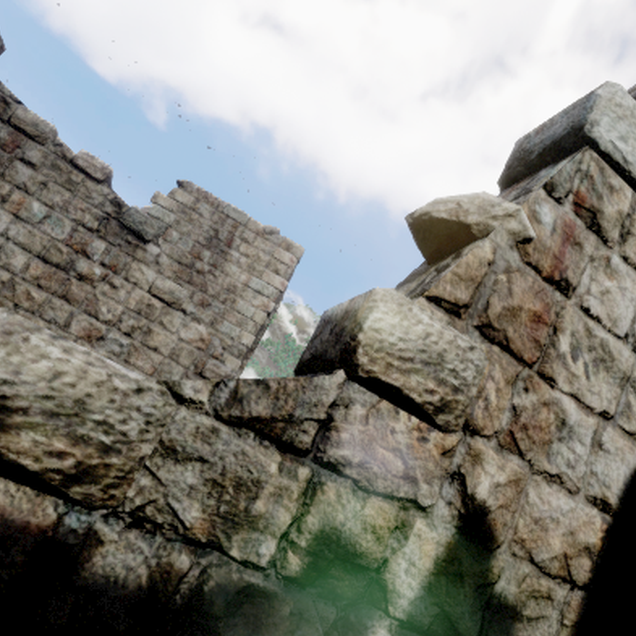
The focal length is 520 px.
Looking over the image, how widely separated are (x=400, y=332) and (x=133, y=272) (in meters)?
9.66

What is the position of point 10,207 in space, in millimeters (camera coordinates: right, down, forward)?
(-5578, -1953, 10611)

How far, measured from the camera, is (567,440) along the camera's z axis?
263cm

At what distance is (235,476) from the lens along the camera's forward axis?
202 cm

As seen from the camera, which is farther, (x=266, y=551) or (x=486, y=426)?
(x=486, y=426)

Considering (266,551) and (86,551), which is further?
(266,551)

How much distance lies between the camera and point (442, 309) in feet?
8.12

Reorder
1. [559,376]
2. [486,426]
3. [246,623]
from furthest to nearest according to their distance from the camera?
[559,376] > [486,426] > [246,623]

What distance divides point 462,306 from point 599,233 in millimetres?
1120

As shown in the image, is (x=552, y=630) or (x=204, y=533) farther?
(x=552, y=630)

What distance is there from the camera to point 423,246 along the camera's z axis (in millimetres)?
3006

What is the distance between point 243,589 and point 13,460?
922 mm

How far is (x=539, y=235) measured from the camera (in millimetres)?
2771

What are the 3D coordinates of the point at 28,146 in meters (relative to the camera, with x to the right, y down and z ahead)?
(-5.36, -3.15, 10.94)

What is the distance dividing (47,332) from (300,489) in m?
1.08

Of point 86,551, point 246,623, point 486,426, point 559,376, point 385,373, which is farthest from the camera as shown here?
point 559,376

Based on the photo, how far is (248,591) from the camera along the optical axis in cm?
196

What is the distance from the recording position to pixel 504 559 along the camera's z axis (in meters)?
2.38

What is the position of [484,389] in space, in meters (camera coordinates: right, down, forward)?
(0.84, 0.35, 2.49)

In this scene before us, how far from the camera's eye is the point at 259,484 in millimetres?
2044

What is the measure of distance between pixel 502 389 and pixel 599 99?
6.24 feet

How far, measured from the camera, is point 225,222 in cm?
1698

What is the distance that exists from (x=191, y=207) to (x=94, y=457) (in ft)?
51.9
